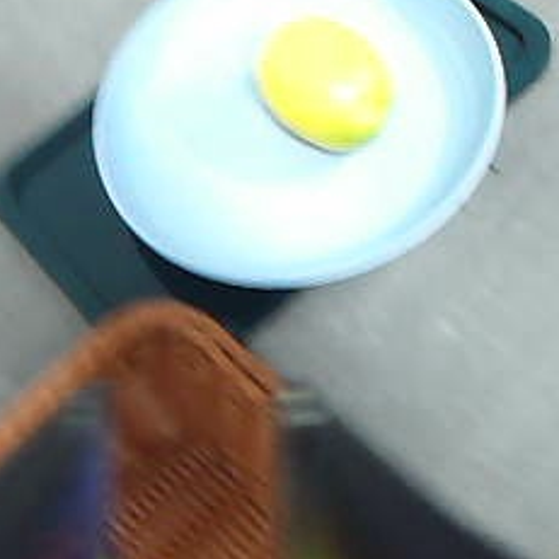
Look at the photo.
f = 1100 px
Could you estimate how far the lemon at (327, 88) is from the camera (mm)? 517 mm, roughly.
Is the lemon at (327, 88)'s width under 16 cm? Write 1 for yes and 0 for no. 1
